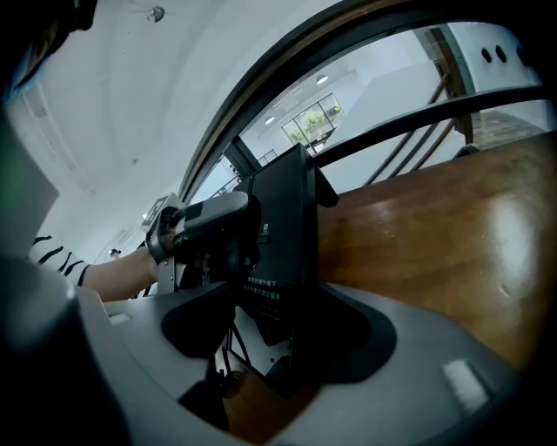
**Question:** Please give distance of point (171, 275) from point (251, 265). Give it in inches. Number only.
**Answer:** 4.0

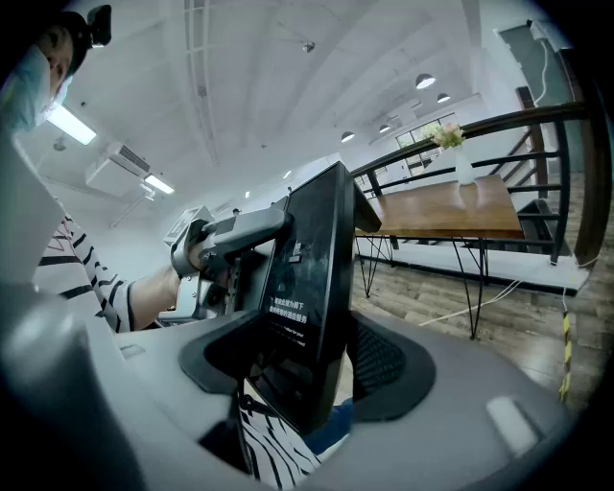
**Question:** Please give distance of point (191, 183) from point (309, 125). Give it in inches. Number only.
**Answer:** 201.7

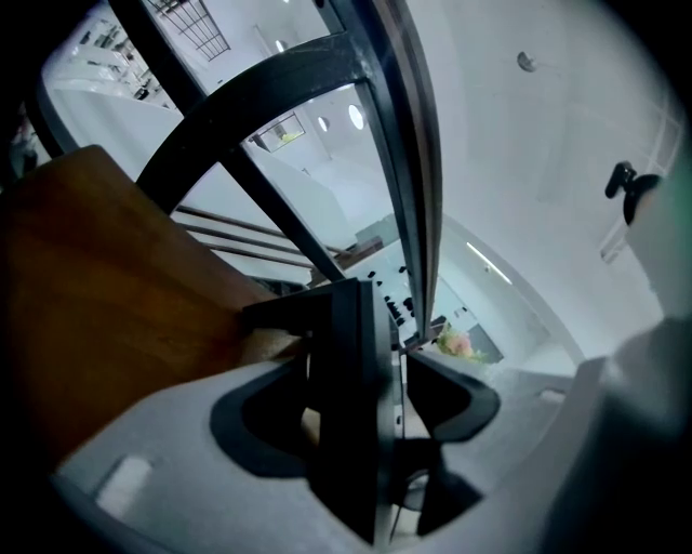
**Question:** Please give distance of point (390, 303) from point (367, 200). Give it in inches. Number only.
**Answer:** 121.4

